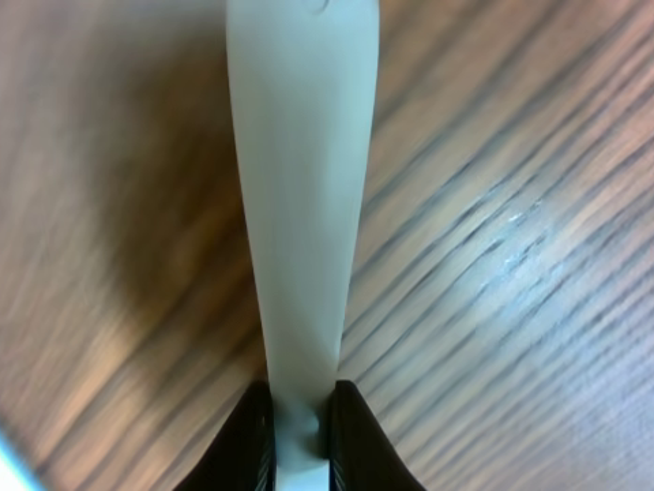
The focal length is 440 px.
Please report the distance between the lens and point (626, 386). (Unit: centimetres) around 10.9 cm
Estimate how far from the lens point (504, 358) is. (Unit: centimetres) around 10.3 cm
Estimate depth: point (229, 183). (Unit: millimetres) around 81 mm
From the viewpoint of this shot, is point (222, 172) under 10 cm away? yes
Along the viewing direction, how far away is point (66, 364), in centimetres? around 9.7 cm
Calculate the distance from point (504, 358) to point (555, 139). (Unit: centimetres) around 4.9 cm
